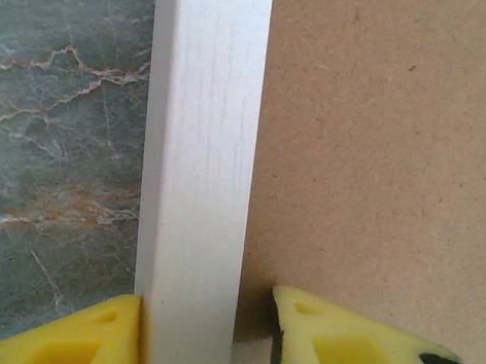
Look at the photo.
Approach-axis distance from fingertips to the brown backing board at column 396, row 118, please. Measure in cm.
3.9 cm
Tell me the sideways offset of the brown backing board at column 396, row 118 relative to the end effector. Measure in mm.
right: 52 mm
